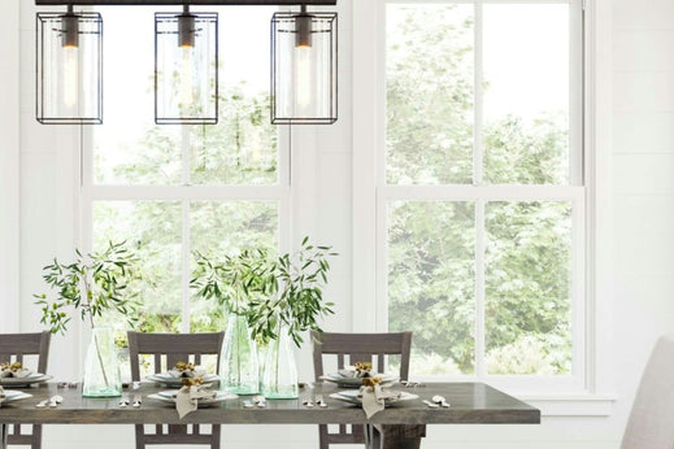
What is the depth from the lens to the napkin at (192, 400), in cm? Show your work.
Edges: (178, 417), (214, 391)
Real span across the view ~ 12.9 cm
Span in the image = sqrt((214 - 178)**2 + (417 - 391)**2) = 44 px
Focal length ~ 1190 px
Depth = focal length * real span / span in the image = 1190 * 12.9 / 44 = 348.9 cm
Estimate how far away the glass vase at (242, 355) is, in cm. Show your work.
Edges: (239, 314), (239, 396)
Real span across the view ~ 26.7 cm
Span in the image = 396 - 314 = 82 px
Depth = focal length * real span / span in the image = 1190 * 26.7 / 82 = 387.5 cm
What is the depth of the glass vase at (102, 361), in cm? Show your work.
Edges: (102, 326), (102, 398)
Real span across the view ~ 23.2 cm
Span in the image = 398 - 326 = 72 px
Depth = focal length * real span / span in the image = 1190 * 23.2 / 72 = 383.4 cm
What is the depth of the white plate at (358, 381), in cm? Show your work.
Edges: (320, 379), (399, 381)
Real span across the view ~ 26.8 cm
Span in the image = sqrt((399 - 320)**2 + (381 - 379)**2) = 79 px
Depth = focal length * real span / span in the image = 1190 * 26.8 / 79 = 403.7 cm
